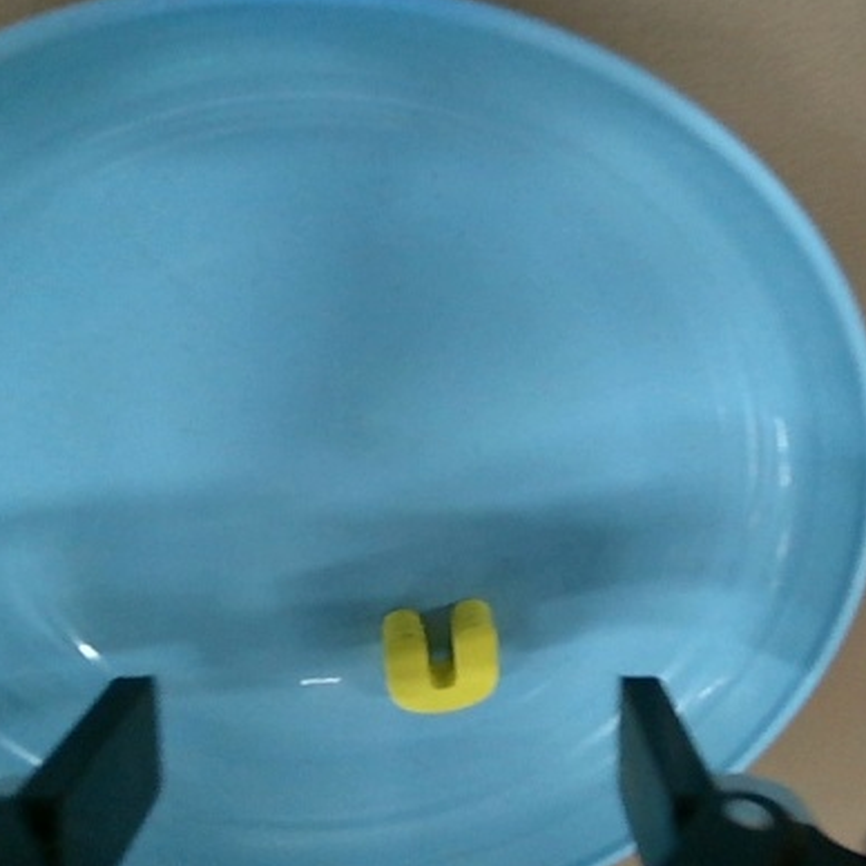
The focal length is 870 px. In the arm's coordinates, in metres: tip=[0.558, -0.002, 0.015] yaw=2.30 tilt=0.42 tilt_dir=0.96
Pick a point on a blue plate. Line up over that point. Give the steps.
Blue plate: at (222, 322)
Spot straight below the gripper: (387, 663)
Offset right in the picture ≈ -0.023 m
Offset up in the picture ≈ 0.074 m
Picture right, in the arm's axes = (cos(yaw), sin(yaw)) = (cos(2.30), sin(2.30)) = (-0.666, 0.746)
Picture up, in the arm's axes = (-sin(yaw), cos(yaw)) = (-0.746, -0.666)
Move = offset right × picture right + offset up × picture up = -0.023 × (-0.666, 0.746) + 0.074 × (-0.746, -0.666) = (-0.040, -0.066) m
Target = tip + move = (0.558, -0.002) + (-0.040, -0.066) = (0.518, -0.068) m
Length of the move = √((-0.040)² + (-0.066)²) = 0.077 m
Already lined up (within 0.02 m)? 0.077 ≥ 0.02, so no
